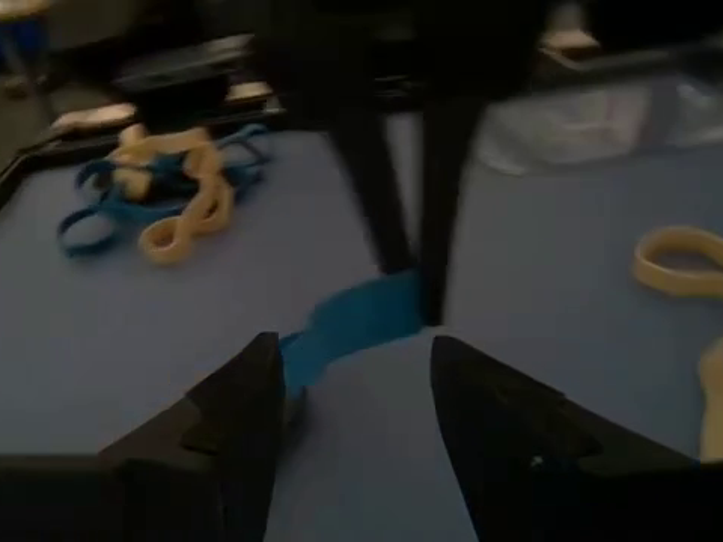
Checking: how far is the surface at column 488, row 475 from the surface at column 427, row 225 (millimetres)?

60

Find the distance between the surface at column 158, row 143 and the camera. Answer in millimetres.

433

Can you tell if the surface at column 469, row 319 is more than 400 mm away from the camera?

no

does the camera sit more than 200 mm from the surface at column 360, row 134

no

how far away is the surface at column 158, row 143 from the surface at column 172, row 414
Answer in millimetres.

423

